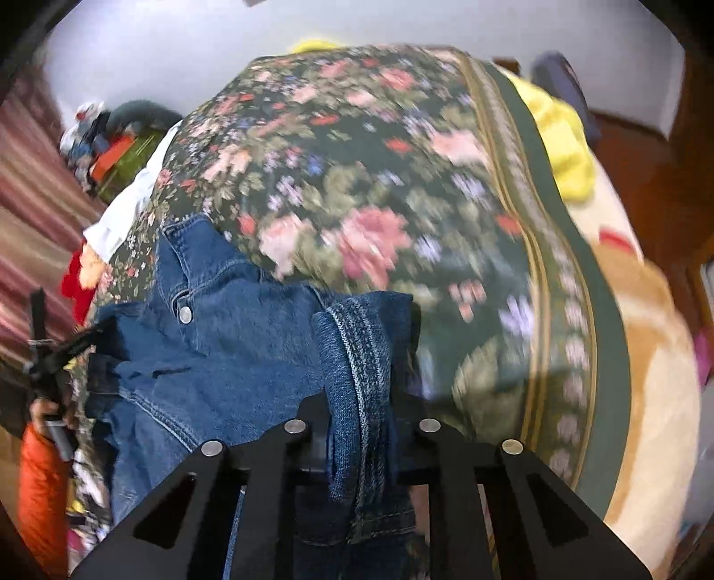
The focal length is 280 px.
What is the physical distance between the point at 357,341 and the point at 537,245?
0.116 meters

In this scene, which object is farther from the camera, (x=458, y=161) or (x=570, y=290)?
(x=458, y=161)

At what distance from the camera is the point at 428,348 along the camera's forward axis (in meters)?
0.146

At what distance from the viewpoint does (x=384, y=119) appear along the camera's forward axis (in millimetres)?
233

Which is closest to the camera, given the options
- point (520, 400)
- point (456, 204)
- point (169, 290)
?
point (520, 400)

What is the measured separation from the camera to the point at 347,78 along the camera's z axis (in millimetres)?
367

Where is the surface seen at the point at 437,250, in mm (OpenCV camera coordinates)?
(44, -29, 151)

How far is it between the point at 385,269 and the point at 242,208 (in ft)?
0.496

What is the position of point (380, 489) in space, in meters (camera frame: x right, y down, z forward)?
(0.008, 0.072, 0.088)

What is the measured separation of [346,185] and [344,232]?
42 millimetres

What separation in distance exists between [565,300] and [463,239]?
67mm

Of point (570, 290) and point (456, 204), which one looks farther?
point (456, 204)

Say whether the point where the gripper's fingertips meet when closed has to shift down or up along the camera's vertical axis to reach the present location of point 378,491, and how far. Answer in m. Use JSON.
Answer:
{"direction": "down", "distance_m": 0.037}

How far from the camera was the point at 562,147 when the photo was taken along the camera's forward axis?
18.8 centimetres

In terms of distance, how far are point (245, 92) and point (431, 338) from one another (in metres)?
0.618

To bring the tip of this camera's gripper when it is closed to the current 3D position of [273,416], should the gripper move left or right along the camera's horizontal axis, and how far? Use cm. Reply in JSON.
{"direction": "left", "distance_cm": 4.8}

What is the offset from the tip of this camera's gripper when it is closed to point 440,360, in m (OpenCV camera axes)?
(0.042, -0.005, 0.012)

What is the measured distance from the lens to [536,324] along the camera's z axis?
11.6cm

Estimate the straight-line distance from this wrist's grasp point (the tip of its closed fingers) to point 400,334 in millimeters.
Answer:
29

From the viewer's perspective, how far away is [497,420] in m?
0.116

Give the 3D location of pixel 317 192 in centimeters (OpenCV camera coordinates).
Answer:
(-3.3, -8.5, 20.0)

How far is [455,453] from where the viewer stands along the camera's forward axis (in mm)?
65

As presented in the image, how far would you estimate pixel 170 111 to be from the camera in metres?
1.010

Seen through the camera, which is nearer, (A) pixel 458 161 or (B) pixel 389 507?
(B) pixel 389 507

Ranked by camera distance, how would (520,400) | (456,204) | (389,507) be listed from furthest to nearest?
(456,204) → (520,400) → (389,507)

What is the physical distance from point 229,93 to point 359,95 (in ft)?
1.419

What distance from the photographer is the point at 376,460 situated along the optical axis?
88 millimetres
